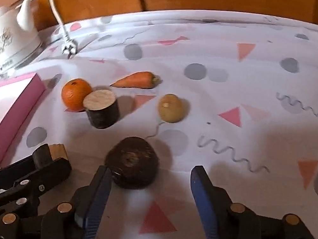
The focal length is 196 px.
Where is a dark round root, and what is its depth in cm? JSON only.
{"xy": [132, 162], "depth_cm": 14.6}
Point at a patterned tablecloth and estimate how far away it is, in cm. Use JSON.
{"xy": [265, 102], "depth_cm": 19.2}
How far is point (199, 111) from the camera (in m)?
0.200
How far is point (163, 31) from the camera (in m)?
0.339
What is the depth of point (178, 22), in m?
0.358
